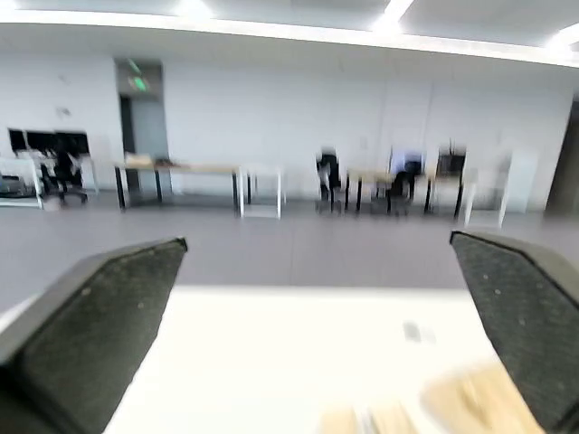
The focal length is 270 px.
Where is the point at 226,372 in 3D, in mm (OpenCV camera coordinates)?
(-102, 183, 351)

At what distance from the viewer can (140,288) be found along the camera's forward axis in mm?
70

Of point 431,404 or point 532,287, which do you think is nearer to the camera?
point 532,287

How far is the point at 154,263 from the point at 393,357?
393mm

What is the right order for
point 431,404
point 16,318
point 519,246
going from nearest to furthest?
point 16,318 < point 519,246 < point 431,404

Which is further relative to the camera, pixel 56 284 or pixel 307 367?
pixel 307 367

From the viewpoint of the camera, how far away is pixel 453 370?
1.219 ft

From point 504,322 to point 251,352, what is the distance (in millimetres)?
372

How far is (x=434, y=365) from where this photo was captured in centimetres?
37.9

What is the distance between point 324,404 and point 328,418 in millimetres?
17

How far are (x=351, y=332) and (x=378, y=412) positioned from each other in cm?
13.5

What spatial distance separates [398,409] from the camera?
31.3 centimetres

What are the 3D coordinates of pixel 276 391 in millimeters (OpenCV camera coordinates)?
(-36, 193, 329)

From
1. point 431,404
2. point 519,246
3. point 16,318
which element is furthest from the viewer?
point 431,404

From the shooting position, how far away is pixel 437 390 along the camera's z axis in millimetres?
339

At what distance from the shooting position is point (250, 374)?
35.1 cm

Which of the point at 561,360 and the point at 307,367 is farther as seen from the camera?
the point at 307,367

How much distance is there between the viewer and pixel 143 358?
73mm

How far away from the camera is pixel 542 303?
2.31 inches

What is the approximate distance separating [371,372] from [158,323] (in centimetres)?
34.8

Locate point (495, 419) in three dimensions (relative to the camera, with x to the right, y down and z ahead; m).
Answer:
(0.210, 0.211, 0.301)

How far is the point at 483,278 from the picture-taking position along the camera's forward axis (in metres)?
0.08

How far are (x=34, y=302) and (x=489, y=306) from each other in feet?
0.35
